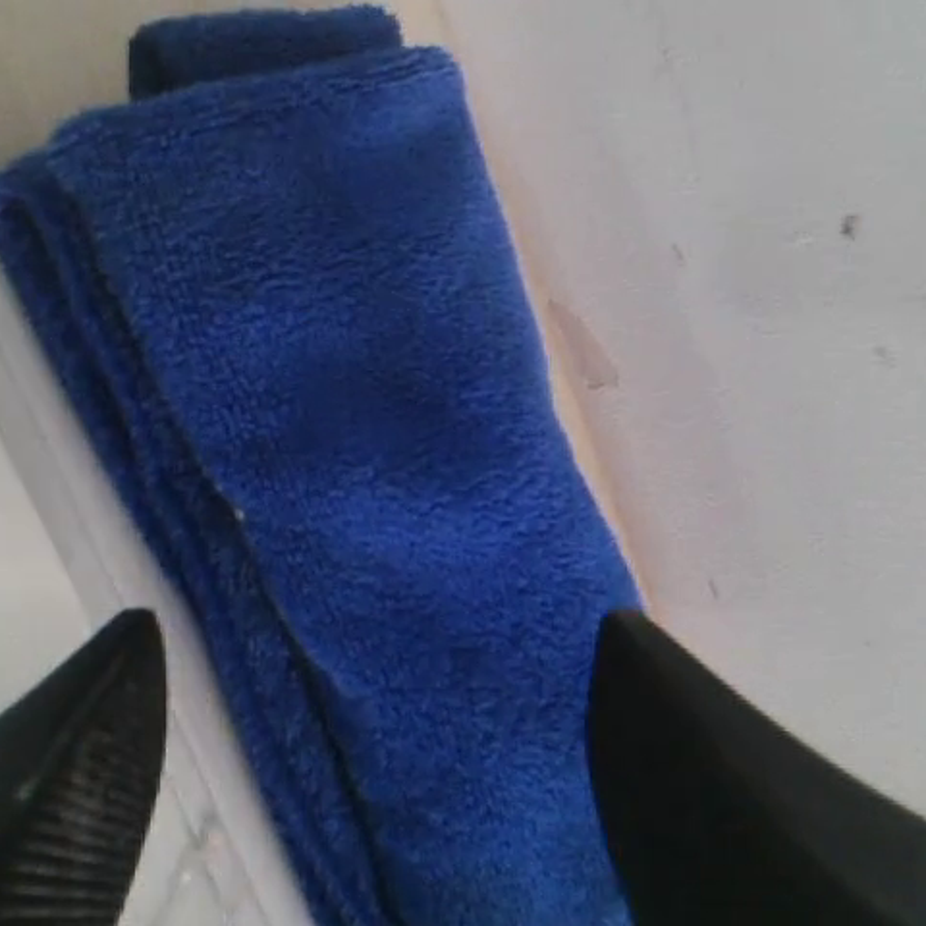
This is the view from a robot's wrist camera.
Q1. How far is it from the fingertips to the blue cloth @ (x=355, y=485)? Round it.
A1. 1 in.

